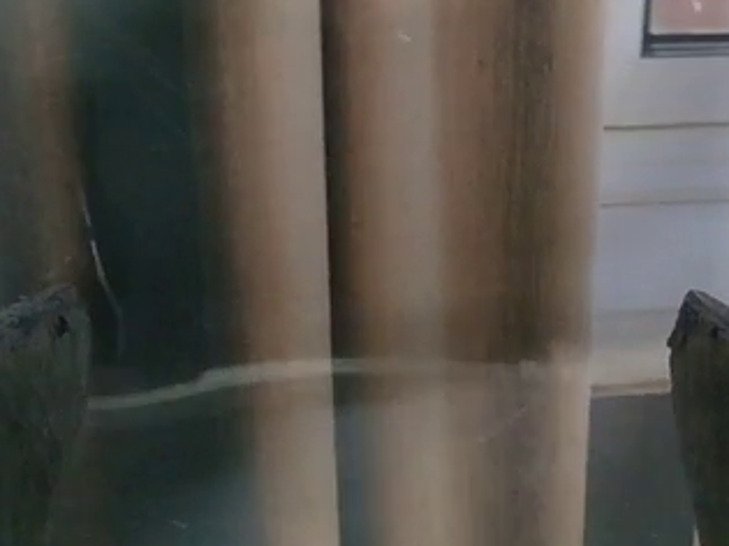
<question>Find the real distance, not the image one, between the surface at (241, 334) and the surface at (688, 200).</question>
<answer>8 cm</answer>
<question>Distance from the surface at (42, 220) to the surface at (325, 311)?</question>
<answer>5 cm</answer>
<question>Quick one: depth of the surface at (241, 334)?</question>
<answer>16 cm</answer>
<question>Compute the depth of the surface at (246, 422) in camera coordinates.</question>
<answer>17 cm</answer>
<question>please estimate depth for the surface at (325, 311)</question>
<answer>17 cm</answer>
